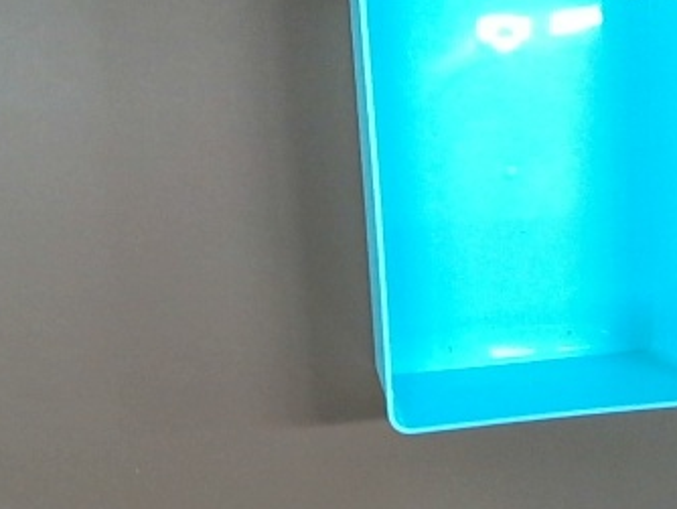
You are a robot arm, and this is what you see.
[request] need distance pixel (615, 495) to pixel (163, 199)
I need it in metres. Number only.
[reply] 0.441
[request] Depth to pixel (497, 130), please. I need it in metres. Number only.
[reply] 0.615
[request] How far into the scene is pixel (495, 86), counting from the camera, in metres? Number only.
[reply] 0.610
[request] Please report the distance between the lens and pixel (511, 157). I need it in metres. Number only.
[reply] 0.619
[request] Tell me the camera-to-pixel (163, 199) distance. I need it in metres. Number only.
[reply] 0.588
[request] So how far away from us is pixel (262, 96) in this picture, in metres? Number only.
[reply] 0.588
